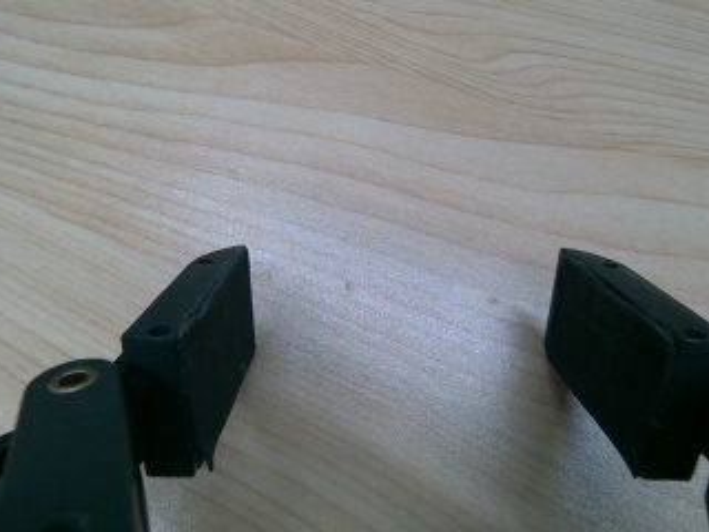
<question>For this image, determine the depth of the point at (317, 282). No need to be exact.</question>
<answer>11 cm.</answer>
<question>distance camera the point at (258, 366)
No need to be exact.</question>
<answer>10 cm.</answer>
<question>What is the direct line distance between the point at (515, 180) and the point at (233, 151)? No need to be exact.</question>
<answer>8 cm.</answer>
